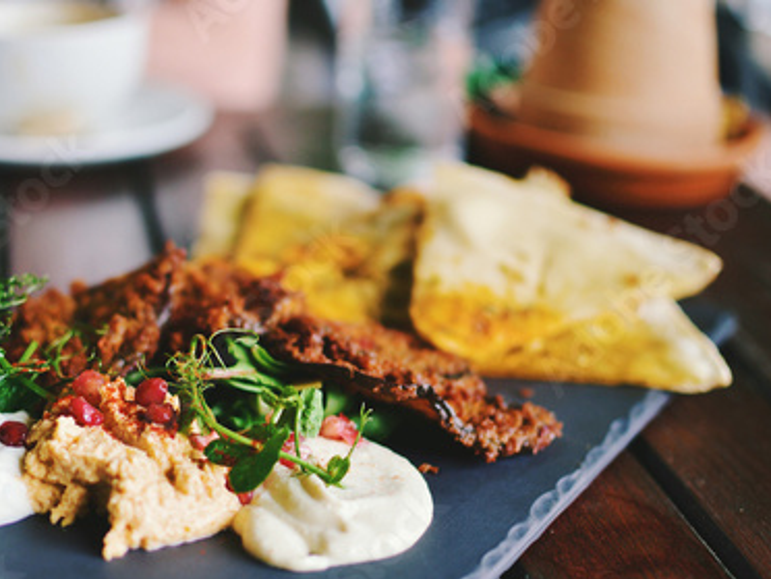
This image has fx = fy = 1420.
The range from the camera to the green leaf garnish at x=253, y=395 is 17.3 inches.
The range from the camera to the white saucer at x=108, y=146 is 26.9 inches.
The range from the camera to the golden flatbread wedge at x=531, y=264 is 20.7 inches.
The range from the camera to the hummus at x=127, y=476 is 15.2 inches.
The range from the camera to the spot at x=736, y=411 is 19.5 inches.
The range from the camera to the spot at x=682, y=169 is 26.5 inches.
